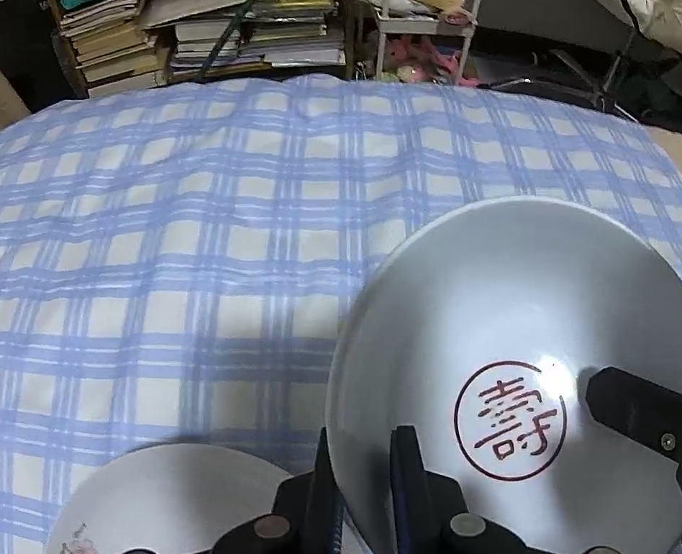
What's the distance to the surface at x=275, y=206 from the camera position in centimetres?

32.8 cm

Note to self: check how much farther the surface at x=457, y=53 is from the camera than the checked bed at x=160, y=262. Report lengths in centimetres.

87.7 cm

For this image, determine the depth of the surface at x=67, y=413. Report lengths in centimetres.

24.1 cm

Depth reading at the surface at x=251, y=65 in centimetres?

96.0 cm

So how far away from us is the surface at x=51, y=302 in this picture in centimetres?

27.8 cm

Distance of the surface at x=188, y=140 from the lens in centimetres?

36.4 cm

distance from camera to the surface at x=493, y=107 in centimetres?

41.2 cm

